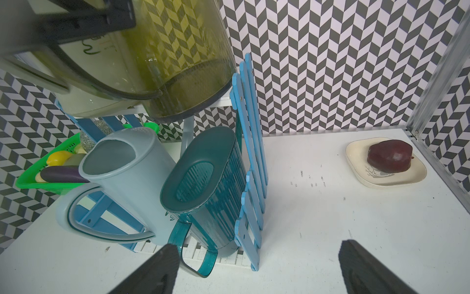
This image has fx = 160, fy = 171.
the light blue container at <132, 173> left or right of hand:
left
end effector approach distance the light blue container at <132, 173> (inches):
4.9
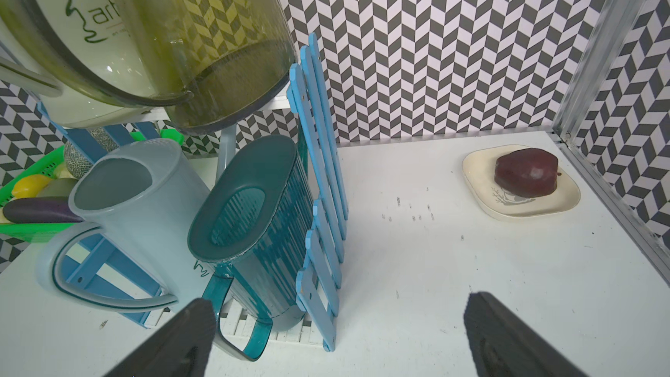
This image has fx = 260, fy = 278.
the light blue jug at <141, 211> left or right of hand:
left
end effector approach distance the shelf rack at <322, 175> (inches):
7.6
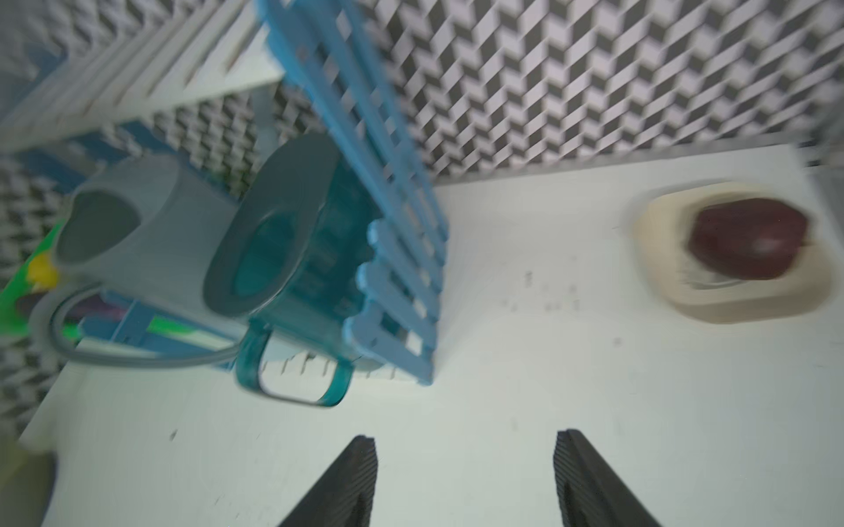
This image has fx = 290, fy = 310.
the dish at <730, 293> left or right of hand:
right
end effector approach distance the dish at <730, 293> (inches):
7.8
